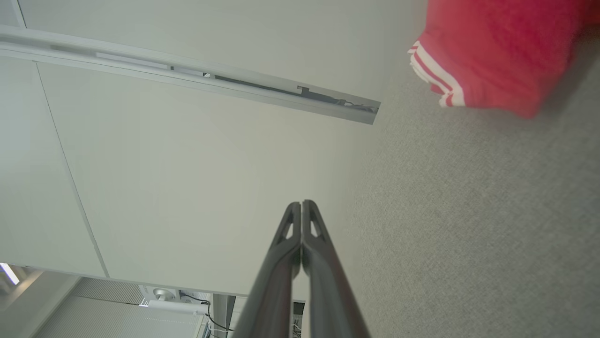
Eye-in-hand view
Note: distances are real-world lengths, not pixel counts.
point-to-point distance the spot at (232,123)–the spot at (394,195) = 583 mm
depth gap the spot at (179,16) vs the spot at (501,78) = 434 mm
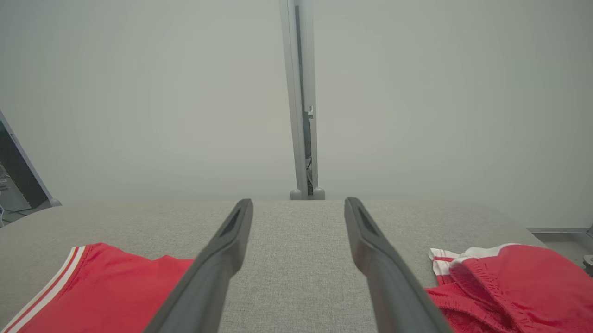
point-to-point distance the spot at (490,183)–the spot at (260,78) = 755 mm
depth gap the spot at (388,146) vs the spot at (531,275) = 453 mm
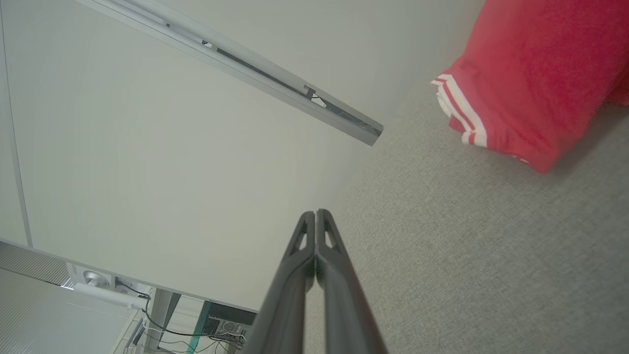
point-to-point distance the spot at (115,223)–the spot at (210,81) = 623 mm
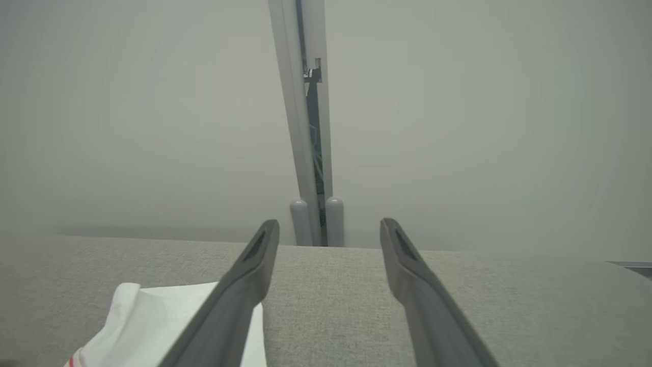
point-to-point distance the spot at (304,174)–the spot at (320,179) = 34 mm
